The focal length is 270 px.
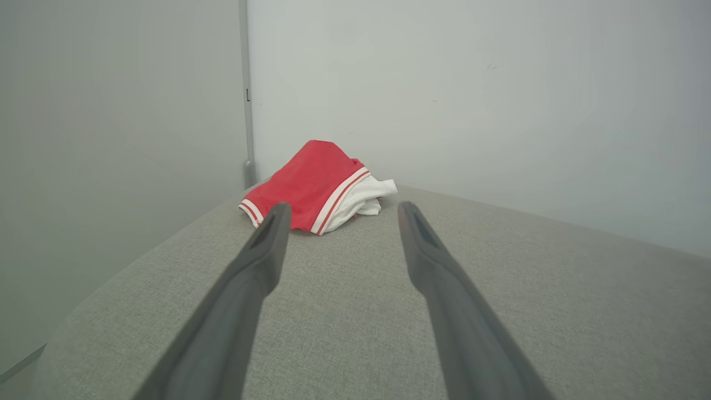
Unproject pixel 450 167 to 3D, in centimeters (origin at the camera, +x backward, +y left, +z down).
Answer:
(-71.8, -25.4, -6.3)

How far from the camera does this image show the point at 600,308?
0.285 metres

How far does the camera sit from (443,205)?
0.480 m

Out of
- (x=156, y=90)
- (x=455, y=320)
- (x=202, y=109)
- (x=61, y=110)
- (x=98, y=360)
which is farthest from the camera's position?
(x=202, y=109)

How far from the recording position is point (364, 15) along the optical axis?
647 millimetres

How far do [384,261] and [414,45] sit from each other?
1.785 ft

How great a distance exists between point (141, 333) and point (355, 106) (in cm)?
64.8

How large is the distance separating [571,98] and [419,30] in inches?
14.62

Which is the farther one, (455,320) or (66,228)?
(66,228)

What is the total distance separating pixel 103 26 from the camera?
434mm

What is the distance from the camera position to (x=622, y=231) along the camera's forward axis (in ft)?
2.103

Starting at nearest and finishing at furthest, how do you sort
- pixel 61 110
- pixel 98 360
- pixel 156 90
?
pixel 98 360
pixel 61 110
pixel 156 90

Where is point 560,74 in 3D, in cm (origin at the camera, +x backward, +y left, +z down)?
(-57.0, -44.7, -25.3)

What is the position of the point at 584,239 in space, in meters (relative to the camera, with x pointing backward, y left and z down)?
(-0.419, -0.368, 0.077)

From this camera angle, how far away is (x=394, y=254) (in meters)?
0.337

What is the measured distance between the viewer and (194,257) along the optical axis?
318mm

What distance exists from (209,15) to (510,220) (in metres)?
0.780

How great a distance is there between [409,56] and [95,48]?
61.8cm

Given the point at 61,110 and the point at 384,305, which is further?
the point at 61,110

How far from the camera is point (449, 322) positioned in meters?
0.062

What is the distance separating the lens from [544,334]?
251 millimetres

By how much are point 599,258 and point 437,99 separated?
46.1 cm

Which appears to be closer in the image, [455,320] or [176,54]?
[455,320]
